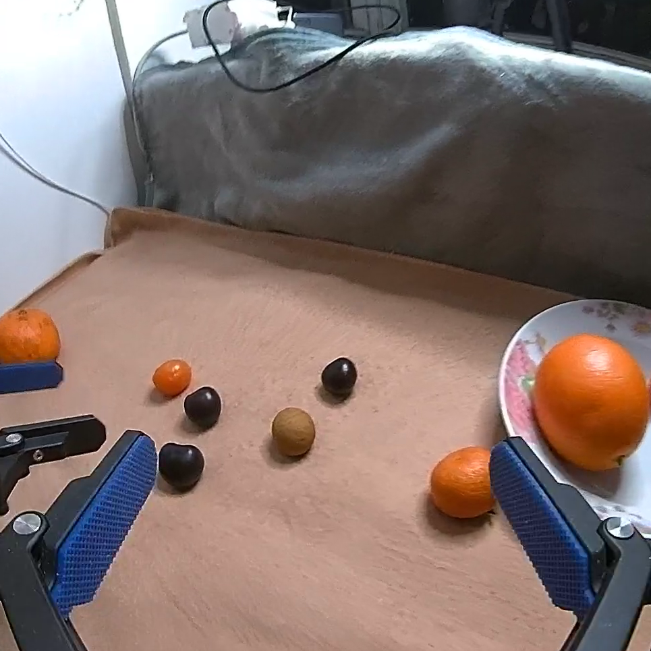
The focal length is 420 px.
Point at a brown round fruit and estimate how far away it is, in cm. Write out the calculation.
Pixel: (292, 432)
Edges: (293, 407), (293, 461)
Size in the image = 461 - 407 = 54 px
Real size ≈ 3.1 cm
Depth = focal length · real size / size in the image = 420 · 3.1 / 54 = 24.1 cm
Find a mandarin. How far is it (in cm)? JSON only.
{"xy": [461, 480], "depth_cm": 17.7}
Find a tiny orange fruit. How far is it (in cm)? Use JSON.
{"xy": [173, 378], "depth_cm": 27.5}
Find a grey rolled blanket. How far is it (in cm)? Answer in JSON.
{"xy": [453, 131], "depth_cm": 25.2}
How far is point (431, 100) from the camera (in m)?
0.252
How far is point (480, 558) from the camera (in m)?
0.166
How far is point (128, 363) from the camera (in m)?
0.312
